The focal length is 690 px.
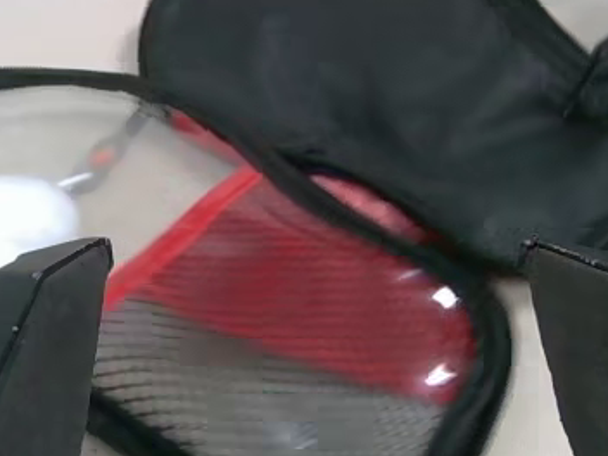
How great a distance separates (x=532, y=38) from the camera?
0.323 m

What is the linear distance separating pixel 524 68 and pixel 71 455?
283 millimetres

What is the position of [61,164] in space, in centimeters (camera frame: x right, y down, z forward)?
(-10.4, -2.7, 28.5)

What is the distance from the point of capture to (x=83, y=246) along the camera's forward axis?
9.4cm

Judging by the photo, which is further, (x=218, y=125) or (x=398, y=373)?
(x=218, y=125)

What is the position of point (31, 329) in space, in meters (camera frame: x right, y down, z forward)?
(-0.028, 0.011, 0.070)

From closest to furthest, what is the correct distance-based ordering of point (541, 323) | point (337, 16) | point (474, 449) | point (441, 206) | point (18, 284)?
point (18, 284)
point (541, 323)
point (474, 449)
point (441, 206)
point (337, 16)

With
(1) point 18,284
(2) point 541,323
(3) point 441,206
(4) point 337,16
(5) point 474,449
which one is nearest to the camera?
(1) point 18,284

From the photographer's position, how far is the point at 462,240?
9.63 inches

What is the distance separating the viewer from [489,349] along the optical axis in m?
0.214

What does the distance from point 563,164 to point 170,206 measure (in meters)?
0.155

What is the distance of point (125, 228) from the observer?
25.6cm

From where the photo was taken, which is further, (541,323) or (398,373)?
(398,373)

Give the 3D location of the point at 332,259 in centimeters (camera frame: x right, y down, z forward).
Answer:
(0.9, 1.1, 23.5)

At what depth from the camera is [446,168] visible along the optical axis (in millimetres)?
276

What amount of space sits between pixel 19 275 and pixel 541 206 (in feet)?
0.720

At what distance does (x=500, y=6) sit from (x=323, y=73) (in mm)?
98

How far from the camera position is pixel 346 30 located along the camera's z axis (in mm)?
337

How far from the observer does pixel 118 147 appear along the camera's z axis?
0.960ft

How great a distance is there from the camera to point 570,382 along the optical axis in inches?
3.62

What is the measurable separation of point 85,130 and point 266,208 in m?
0.110

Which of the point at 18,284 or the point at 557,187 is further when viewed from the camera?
the point at 557,187

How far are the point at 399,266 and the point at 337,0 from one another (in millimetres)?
178
